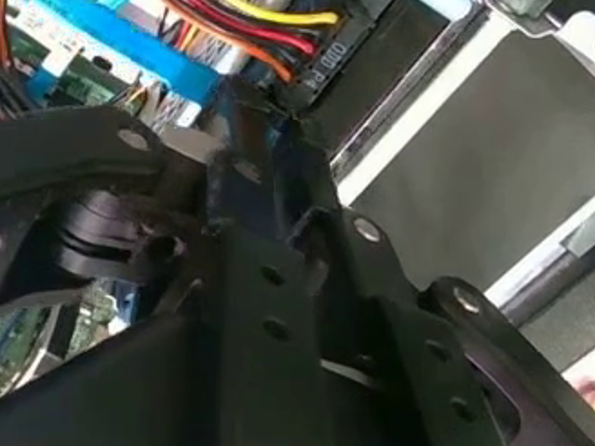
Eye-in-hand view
Looking at the surface at x=173, y=196 and the surface at x=100, y=17, the camera sits closer to the surface at x=173, y=196.
Seen from the camera, of the surface at x=432, y=243 and the surface at x=182, y=232 the further one is the surface at x=432, y=243.
The distance between the lens and the surface at x=189, y=338 is 8.3 centimeters.
The estimated distance from the surface at x=432, y=243 to the surface at x=354, y=51 is 11.0 centimeters.
The surface at x=485, y=307 sits 12.5 centimeters from the camera.
The surface at x=354, y=51 has a depth from the camera of 15.1 centimeters.
